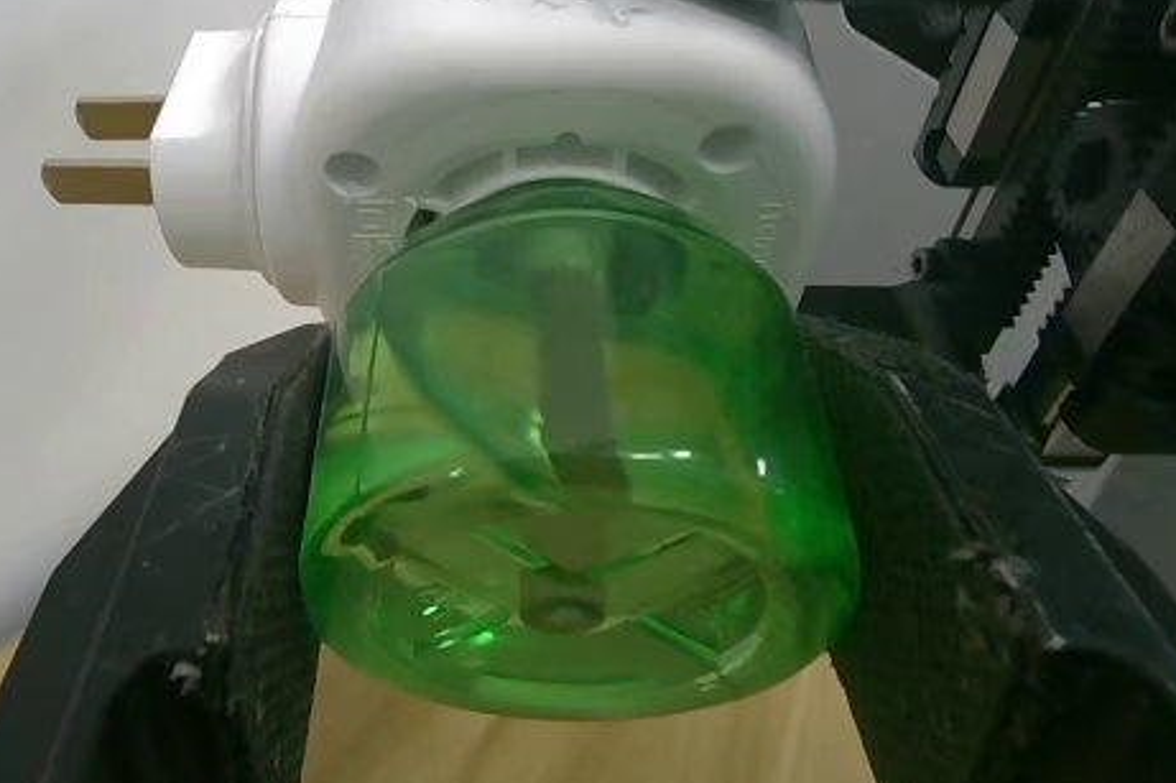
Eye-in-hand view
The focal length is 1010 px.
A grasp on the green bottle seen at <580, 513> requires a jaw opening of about 1.6 inches.
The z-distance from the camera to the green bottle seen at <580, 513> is 2.7 inches.
